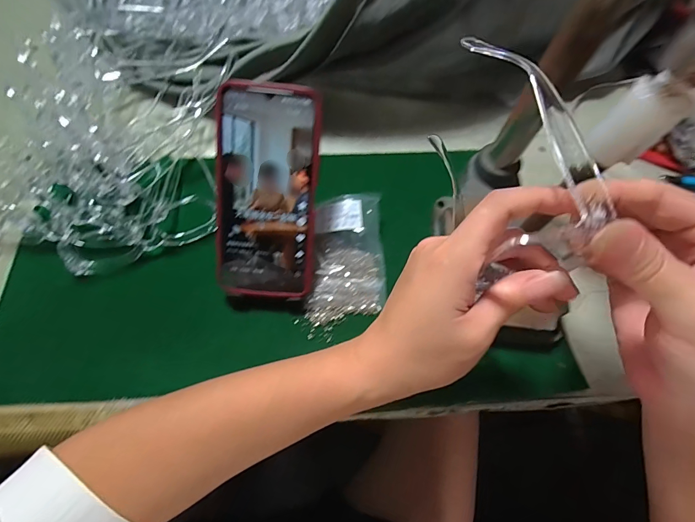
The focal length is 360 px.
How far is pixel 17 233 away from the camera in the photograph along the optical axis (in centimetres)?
34.9

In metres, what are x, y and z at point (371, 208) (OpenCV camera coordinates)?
(0.024, -0.052, 0.351)

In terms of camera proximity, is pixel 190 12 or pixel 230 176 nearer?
pixel 230 176

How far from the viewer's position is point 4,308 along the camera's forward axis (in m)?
0.32

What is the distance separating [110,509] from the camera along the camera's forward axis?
0.19 m

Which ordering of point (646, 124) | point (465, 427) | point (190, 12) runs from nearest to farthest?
point (646, 124), point (190, 12), point (465, 427)

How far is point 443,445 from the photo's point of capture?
1.515 ft

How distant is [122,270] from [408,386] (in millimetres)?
289

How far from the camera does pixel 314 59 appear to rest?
0.36 meters

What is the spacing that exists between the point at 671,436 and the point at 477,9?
383 millimetres

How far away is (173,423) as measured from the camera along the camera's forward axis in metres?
0.21

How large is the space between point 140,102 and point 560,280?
1.587ft

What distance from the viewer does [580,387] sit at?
0.31 m

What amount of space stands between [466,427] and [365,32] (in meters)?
0.48

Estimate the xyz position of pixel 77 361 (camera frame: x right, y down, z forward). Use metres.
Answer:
(-0.243, 0.090, 0.320)

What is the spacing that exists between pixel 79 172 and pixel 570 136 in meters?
0.40

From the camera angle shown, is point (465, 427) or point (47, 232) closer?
point (47, 232)

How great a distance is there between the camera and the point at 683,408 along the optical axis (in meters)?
0.16

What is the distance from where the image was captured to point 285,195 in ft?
0.96

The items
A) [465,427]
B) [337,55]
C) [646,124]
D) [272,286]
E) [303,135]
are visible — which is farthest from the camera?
[465,427]

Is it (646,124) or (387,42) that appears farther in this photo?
(387,42)

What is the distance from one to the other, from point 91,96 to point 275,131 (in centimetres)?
22.0

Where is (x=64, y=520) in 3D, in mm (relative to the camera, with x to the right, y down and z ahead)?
(-145, 133, 182)
